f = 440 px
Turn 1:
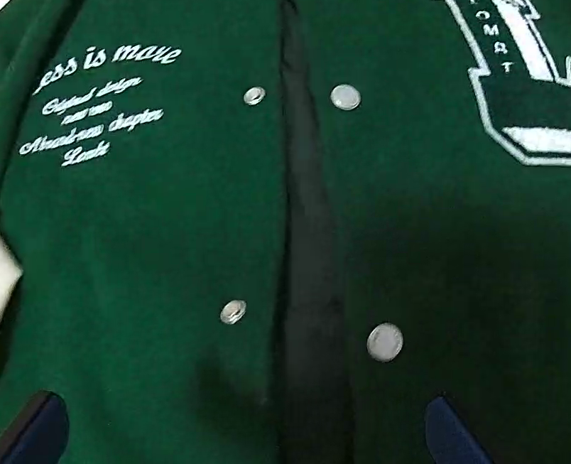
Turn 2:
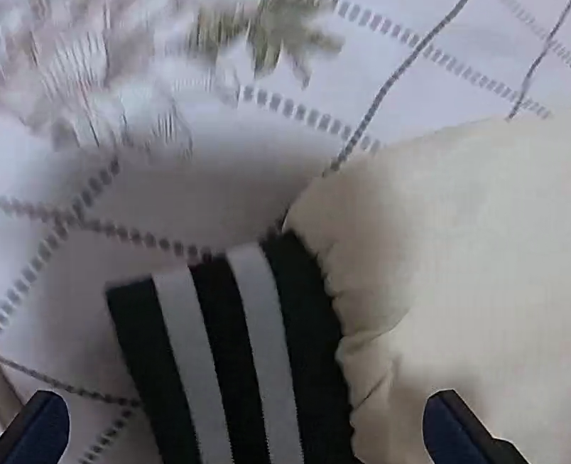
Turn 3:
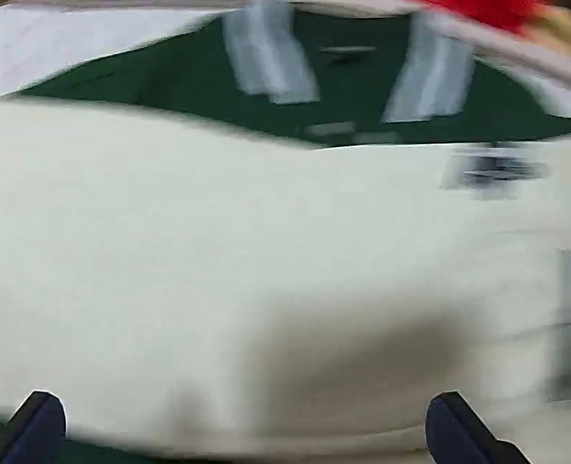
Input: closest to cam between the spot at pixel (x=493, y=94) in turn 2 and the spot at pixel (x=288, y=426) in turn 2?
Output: Of the spot at pixel (x=493, y=94) in turn 2 and the spot at pixel (x=288, y=426) in turn 2, the lower depth value goes to the spot at pixel (x=288, y=426) in turn 2.
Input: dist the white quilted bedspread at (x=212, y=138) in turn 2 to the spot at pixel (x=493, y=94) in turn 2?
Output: The vector from the white quilted bedspread at (x=212, y=138) in turn 2 to the spot at pixel (x=493, y=94) in turn 2 has a length of 11.3 centimetres.
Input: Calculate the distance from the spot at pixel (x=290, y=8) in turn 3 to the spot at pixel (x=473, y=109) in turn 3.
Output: A straight line from the spot at pixel (x=290, y=8) in turn 3 to the spot at pixel (x=473, y=109) in turn 3 would be 17.7 centimetres long.
